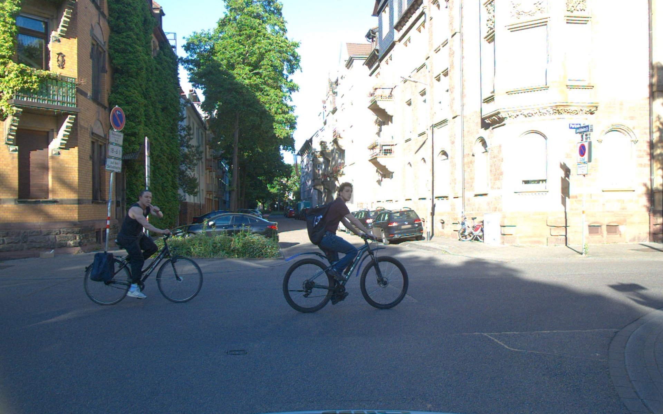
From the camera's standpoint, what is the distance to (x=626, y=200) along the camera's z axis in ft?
65.2

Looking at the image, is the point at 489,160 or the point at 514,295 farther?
the point at 489,160

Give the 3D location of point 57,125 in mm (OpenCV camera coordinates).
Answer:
(-8805, -2367, 17595)

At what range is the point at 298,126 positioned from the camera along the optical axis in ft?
134

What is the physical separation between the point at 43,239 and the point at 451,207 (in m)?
16.7

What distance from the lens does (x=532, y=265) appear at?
13575 mm

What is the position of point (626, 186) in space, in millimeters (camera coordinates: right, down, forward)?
(10466, -591, 20163)

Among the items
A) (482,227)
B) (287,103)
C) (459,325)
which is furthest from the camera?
(287,103)

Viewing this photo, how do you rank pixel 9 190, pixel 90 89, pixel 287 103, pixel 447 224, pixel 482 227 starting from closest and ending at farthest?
pixel 9 190
pixel 90 89
pixel 482 227
pixel 447 224
pixel 287 103

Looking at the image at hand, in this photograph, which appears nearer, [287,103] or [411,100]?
[411,100]

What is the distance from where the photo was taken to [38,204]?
1712 cm

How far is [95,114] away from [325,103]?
200 feet

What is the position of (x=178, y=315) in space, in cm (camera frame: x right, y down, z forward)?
(-222, 149, 779)

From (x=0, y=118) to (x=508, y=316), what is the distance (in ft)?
50.5

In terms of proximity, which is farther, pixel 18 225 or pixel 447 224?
pixel 447 224

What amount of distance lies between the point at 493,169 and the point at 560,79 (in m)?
4.12

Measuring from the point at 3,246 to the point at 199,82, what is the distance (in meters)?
32.9

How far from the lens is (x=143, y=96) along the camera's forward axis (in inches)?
1061

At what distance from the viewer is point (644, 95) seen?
65.9 ft

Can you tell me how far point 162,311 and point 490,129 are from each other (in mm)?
16835

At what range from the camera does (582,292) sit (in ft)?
31.2

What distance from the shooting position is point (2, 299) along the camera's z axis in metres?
9.57

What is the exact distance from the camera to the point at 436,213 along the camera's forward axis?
27.8 meters
